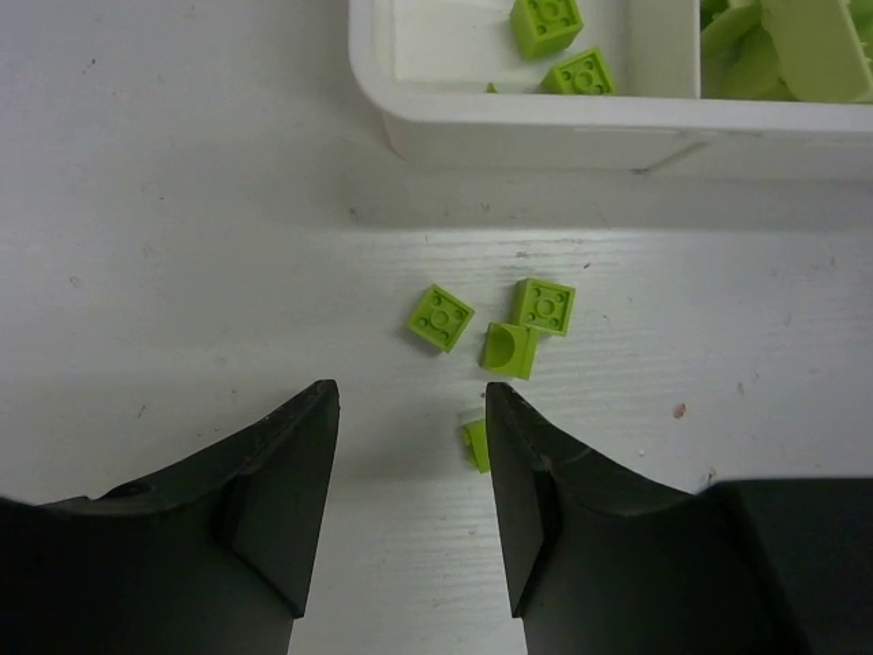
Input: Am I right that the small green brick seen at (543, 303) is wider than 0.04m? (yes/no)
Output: no
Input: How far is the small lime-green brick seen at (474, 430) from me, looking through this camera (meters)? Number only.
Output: 0.173
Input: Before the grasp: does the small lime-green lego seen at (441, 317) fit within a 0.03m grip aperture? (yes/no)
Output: yes
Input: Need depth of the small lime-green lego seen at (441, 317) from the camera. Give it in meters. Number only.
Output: 0.167
